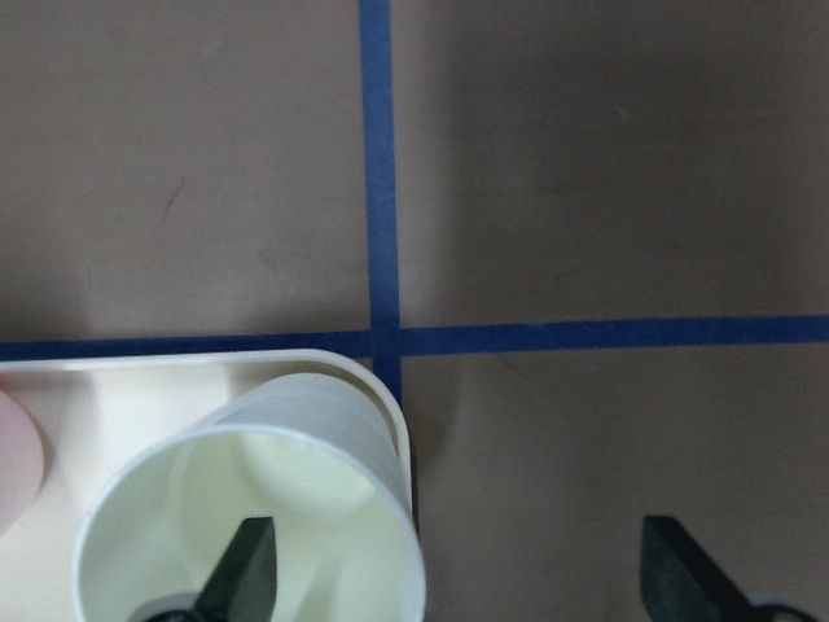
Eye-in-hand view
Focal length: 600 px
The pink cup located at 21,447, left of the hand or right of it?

Left

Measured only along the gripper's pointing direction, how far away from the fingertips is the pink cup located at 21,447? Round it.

Approx. 4 centimetres

